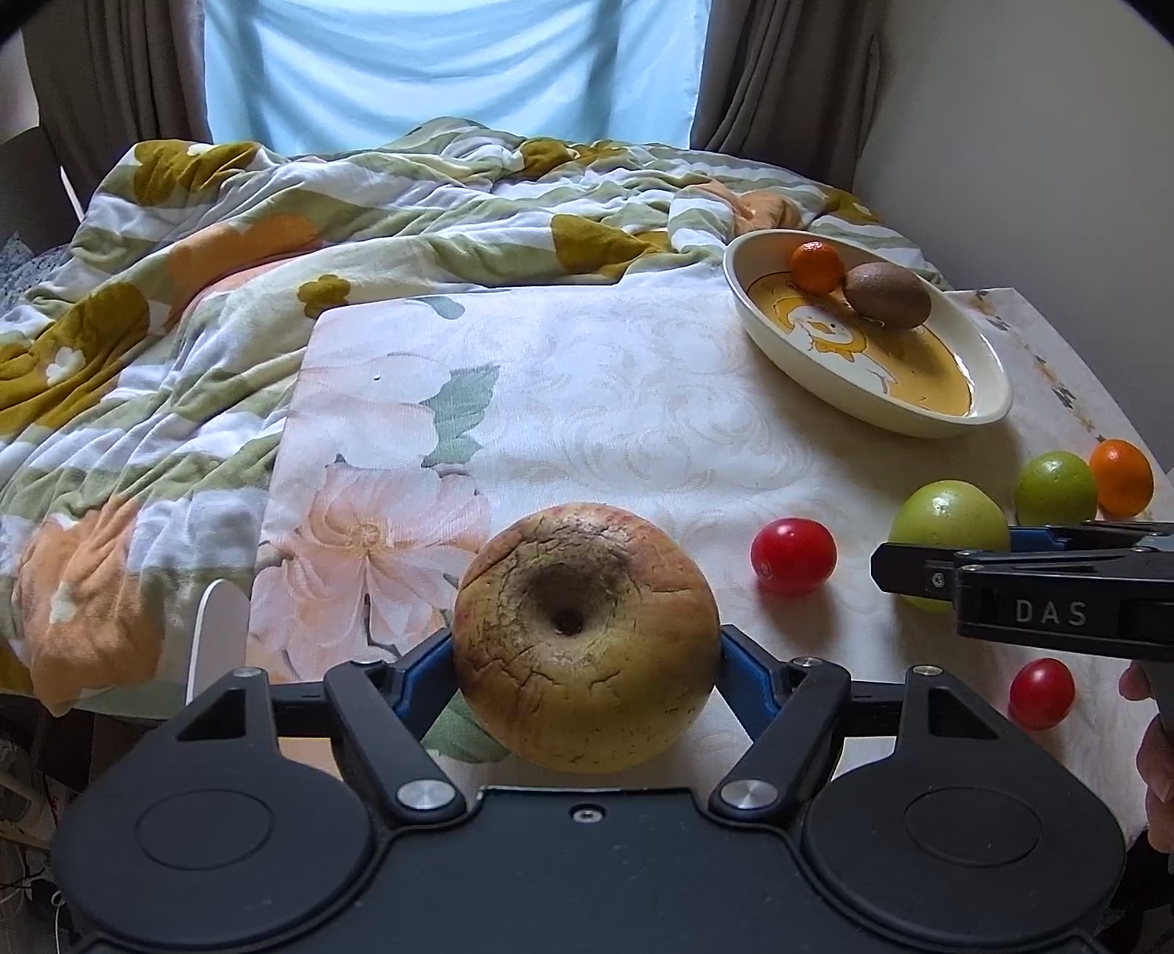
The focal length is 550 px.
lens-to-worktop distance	24.7 cm
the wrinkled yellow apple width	6.2 cm
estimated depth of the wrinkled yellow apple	11.9 cm
